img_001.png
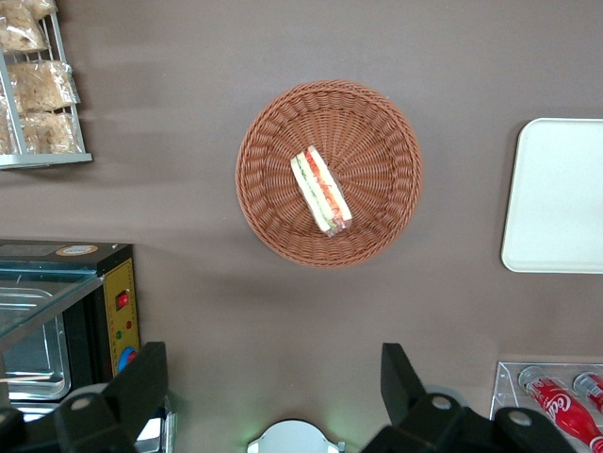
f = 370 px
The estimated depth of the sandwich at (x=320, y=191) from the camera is 54.1 cm.
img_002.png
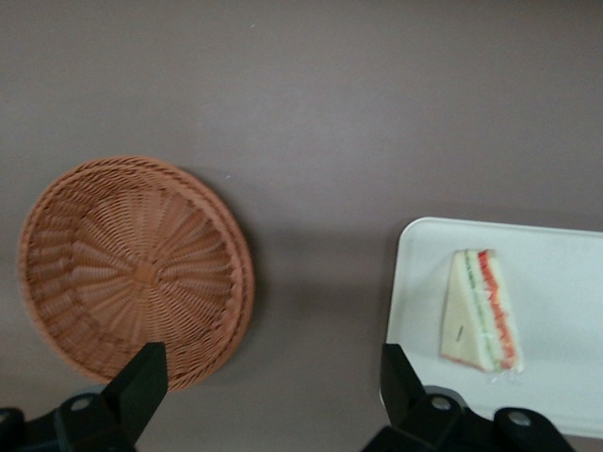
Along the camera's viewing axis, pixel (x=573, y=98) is 42.0 cm out.
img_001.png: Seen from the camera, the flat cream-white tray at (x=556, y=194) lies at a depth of 62.7 cm.
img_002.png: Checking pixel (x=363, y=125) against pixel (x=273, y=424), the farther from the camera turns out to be pixel (x=273, y=424).
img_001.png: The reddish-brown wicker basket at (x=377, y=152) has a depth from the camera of 60.4 cm.
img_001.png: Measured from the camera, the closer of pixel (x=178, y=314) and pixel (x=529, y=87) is pixel (x=529, y=87).
